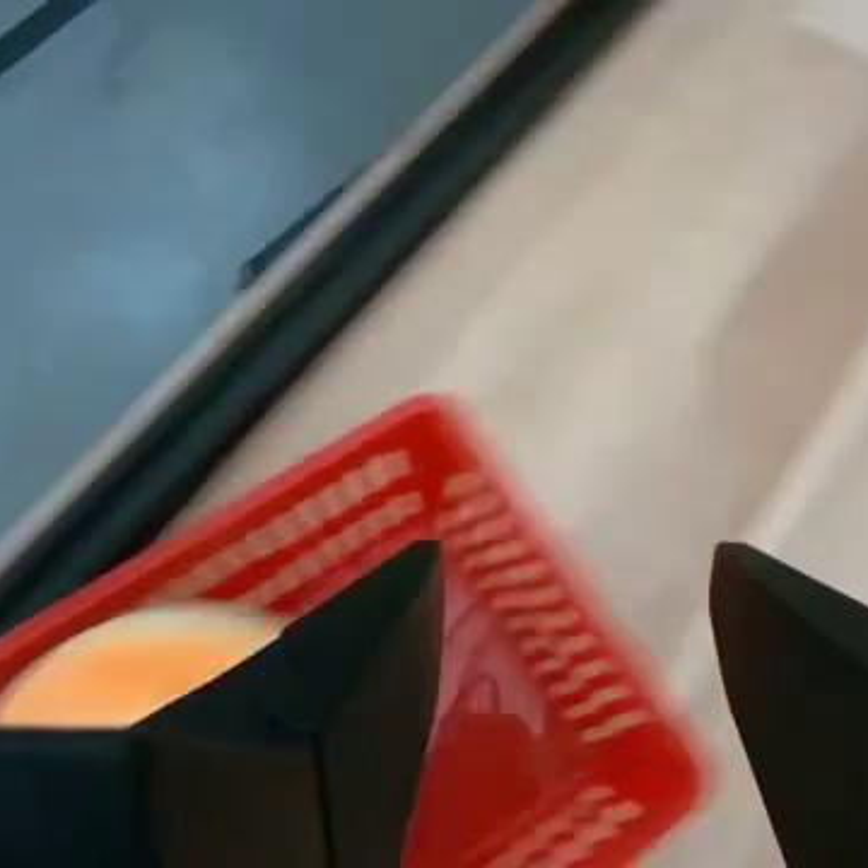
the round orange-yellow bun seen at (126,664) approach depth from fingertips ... 4.3 centimetres
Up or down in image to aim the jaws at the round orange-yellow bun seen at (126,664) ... Down
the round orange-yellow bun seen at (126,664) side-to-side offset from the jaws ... Left: 9.1 centimetres
